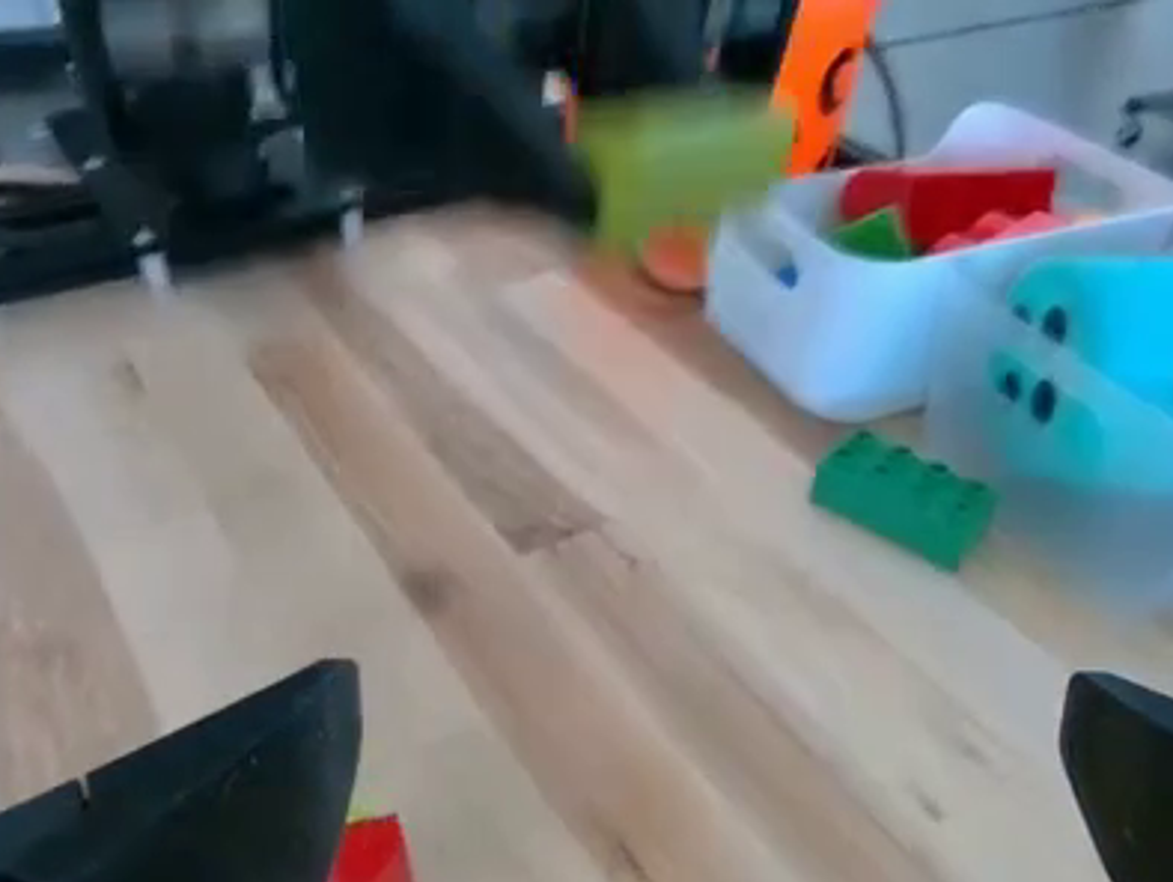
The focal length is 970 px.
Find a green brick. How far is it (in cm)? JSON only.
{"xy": [894, 493], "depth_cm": 36.5}
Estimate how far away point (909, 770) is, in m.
0.297
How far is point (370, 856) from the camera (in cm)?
23.3
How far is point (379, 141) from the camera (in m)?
0.209
